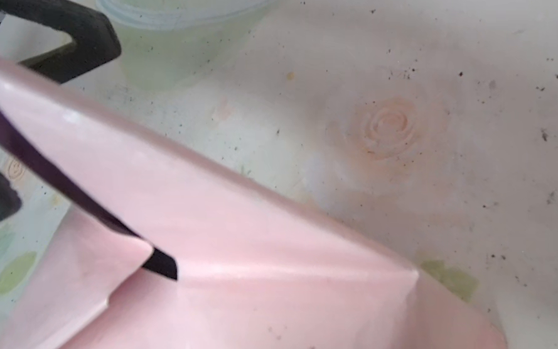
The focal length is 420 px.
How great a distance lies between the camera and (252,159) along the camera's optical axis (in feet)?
0.985

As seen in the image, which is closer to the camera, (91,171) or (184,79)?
(91,171)

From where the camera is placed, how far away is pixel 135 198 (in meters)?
0.098

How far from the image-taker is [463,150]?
21.4cm

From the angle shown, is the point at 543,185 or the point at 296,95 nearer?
the point at 543,185

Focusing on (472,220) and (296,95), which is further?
(296,95)

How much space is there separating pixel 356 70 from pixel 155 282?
0.632ft

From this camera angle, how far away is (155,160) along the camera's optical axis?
91 mm

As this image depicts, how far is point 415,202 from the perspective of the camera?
222 mm

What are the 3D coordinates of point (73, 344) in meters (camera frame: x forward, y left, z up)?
(0.130, 0.054, -0.043)

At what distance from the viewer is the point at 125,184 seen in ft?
0.315

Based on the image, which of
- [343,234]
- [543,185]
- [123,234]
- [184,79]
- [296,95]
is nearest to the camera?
[343,234]

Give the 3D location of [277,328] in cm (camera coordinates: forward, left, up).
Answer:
(9.4, 0.0, -3.2)

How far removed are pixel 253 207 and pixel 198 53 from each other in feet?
0.975

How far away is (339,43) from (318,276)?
0.724ft

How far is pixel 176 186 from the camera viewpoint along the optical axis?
94mm

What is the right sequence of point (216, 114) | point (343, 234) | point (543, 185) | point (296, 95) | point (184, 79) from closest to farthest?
point (343, 234)
point (543, 185)
point (296, 95)
point (216, 114)
point (184, 79)

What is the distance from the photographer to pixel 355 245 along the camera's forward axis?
0.088 meters

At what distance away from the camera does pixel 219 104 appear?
0.335 metres

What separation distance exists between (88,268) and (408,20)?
0.714ft

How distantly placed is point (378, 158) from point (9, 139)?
0.184 metres

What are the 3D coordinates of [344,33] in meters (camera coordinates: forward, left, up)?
(0.285, -0.046, 0.088)

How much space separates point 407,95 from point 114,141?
19.1cm
